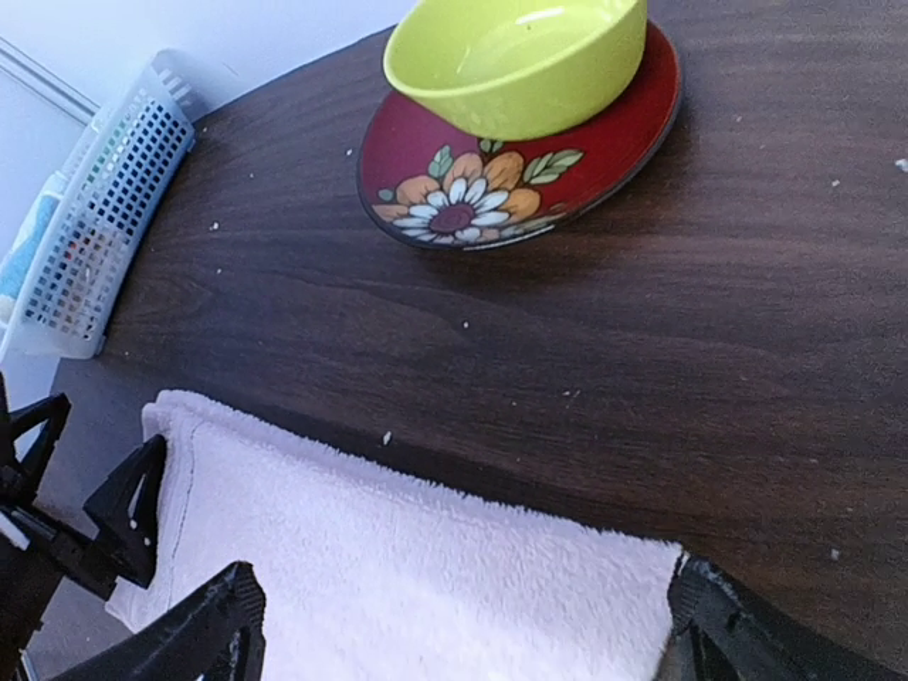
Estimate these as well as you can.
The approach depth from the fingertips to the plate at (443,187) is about 15 cm.
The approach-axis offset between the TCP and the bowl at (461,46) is 18 cm.
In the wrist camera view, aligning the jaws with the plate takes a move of 1 cm left and 6 cm up.
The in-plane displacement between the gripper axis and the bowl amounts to 0 cm left and 13 cm up.
